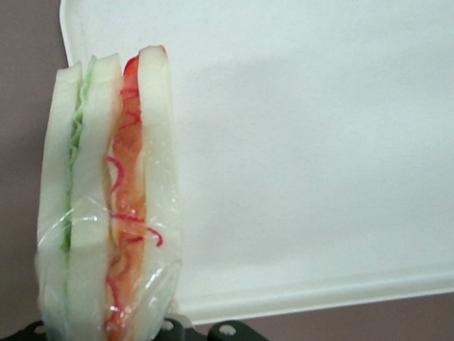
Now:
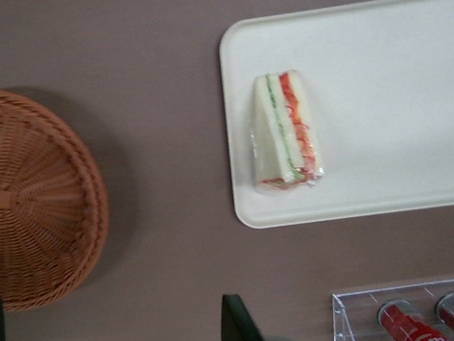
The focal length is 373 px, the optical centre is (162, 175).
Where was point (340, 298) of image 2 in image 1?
out of view
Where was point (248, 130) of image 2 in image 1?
hidden
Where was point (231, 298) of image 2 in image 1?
on the gripper
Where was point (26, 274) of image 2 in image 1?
out of view
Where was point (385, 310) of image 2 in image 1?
out of view
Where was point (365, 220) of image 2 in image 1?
[337, 309]
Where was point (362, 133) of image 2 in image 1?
[328, 169]
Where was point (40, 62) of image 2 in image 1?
out of view
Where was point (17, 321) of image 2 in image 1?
out of view
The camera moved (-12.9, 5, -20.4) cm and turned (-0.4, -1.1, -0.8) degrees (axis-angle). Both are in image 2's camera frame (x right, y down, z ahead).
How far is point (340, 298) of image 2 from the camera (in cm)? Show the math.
Same point in image 1: out of view, so can't triangulate
Depth by eye ≈ 54.5 cm
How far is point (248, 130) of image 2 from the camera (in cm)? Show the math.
Same point in image 1: hidden, so can't triangulate
Depth by eye ≈ 48.0 cm
